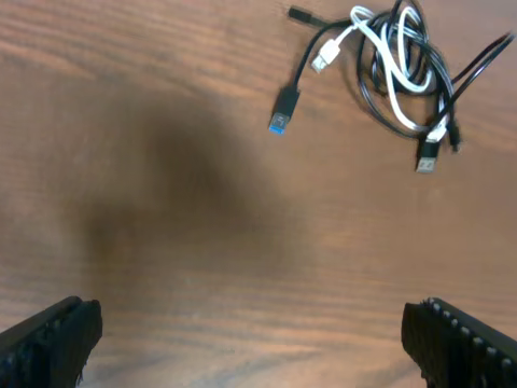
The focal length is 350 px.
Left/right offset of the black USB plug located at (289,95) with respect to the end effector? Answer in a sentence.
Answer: The left/right gap between the gripper fingers and the black USB plug located at (289,95) measures 2.9cm to the right.
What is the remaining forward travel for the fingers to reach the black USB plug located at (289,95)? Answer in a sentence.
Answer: The fingertips would come level with the black USB plug located at (289,95) after a forward move of 22.3cm.
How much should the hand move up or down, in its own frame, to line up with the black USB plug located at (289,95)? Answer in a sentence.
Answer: From the hand camera's perspective, the black USB plug located at (289,95) is offset from the gripper centerline by 1.9cm up.
